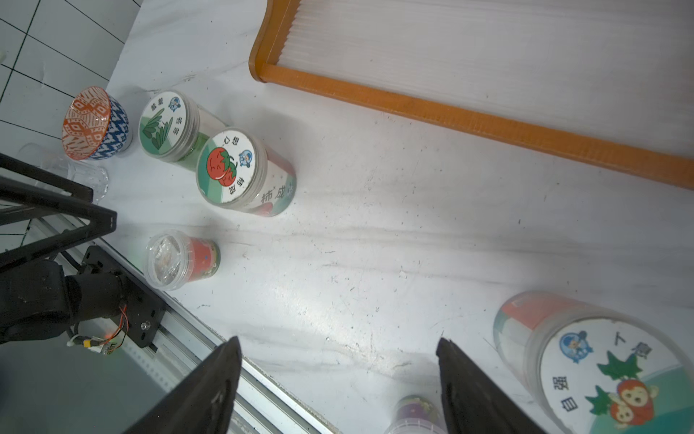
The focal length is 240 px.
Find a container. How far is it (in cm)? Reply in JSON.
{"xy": [247, 178], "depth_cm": 25.0}
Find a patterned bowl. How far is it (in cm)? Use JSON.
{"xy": [95, 124], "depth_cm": 40.6}
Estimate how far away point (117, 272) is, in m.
0.389
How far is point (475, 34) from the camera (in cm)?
27.9
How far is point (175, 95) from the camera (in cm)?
29.6
